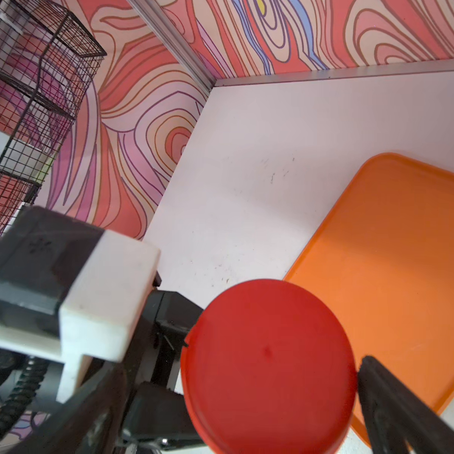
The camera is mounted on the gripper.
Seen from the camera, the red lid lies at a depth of 0.09 m.
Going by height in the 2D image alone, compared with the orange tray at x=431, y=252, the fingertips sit lower.
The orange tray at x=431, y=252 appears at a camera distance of 0.32 m.
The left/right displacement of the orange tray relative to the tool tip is 0.23 m to the right.
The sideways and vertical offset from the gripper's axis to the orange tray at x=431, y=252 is 0.23 m to the right and 0.08 m down.
